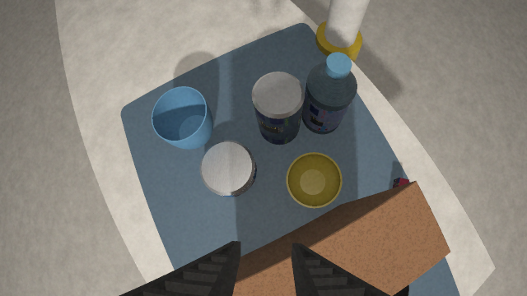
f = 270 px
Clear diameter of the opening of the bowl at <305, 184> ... 78 millimetres
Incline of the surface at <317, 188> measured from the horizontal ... 2 degrees
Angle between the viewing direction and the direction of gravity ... 16 degrees
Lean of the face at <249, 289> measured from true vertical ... 90 degrees
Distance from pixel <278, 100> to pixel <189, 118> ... 195 millimetres
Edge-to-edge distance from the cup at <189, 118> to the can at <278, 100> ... 66 millimetres
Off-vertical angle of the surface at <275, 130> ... 0 degrees
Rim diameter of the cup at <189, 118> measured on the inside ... 82 millimetres
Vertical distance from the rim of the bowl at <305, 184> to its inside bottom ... 23 millimetres
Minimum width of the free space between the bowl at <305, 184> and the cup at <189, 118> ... 130 millimetres
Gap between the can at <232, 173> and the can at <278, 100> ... 32 millimetres
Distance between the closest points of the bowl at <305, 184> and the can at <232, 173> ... 47 millimetres
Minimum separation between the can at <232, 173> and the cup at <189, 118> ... 11 millimetres
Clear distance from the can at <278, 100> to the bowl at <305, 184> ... 32 millimetres
